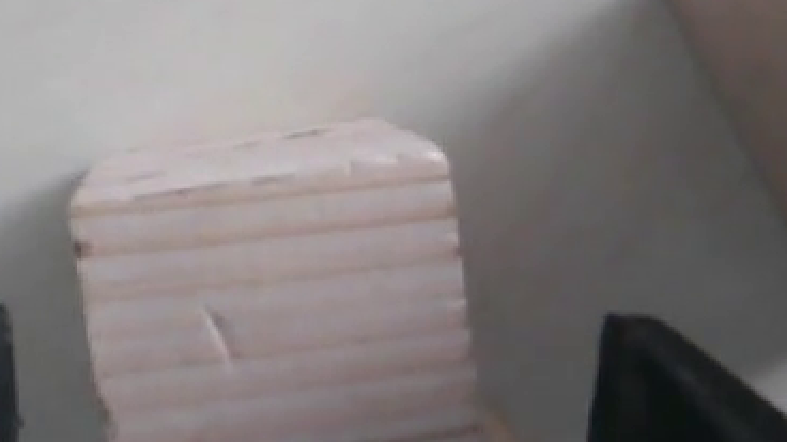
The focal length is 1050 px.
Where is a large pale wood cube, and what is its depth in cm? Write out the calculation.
Location: (274, 304)
Opposite edges: (92, 364), (465, 311)
Apparent size = sqrt((465 - 92)^2 + (364 - 311)^2) = 377 px
Actual size ≈ 4.9 cm
Depth = focal length * actual size / apparent size = 1050 * 4.9 / 377 = 13.6 cm
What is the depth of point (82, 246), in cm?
13.3
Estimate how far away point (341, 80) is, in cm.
18.6
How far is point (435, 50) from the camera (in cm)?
18.7
